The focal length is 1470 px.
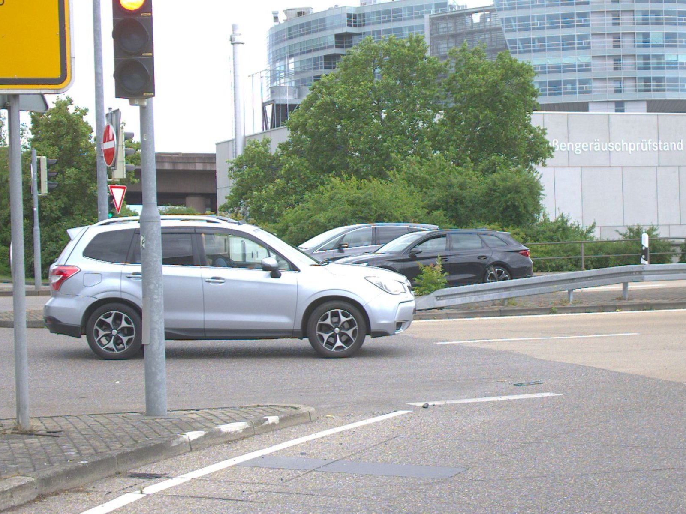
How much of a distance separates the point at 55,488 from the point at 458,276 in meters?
17.7

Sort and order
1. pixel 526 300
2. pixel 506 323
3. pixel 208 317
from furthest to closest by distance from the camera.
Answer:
pixel 526 300 → pixel 506 323 → pixel 208 317

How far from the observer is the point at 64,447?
9.53 metres

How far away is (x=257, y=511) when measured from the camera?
7.87 m

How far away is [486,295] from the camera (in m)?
25.5

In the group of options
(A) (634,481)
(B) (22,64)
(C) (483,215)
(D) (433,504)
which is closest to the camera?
(D) (433,504)

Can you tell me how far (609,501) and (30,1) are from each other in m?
5.22

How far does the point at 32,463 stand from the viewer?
8734 mm

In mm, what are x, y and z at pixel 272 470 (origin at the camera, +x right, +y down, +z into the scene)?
(-442, 1322, 9146)

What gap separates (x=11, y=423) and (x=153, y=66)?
291 cm

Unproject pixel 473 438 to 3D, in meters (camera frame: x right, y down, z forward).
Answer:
(0.95, 1.33, 10.78)

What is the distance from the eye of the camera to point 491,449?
10.3 metres

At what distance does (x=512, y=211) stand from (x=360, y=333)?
36.3m

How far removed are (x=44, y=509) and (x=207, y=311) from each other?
967 centimetres

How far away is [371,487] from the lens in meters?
8.61

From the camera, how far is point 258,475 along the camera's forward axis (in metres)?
9.07

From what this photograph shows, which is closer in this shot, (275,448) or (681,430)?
(275,448)

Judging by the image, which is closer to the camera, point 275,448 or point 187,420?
point 275,448

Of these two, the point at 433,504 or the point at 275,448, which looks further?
the point at 275,448

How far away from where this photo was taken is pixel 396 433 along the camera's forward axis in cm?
1114

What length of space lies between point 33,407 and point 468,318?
1249cm

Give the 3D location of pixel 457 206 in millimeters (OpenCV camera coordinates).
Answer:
(4181, -1821, 53682)

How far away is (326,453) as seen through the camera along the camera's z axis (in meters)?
10.0
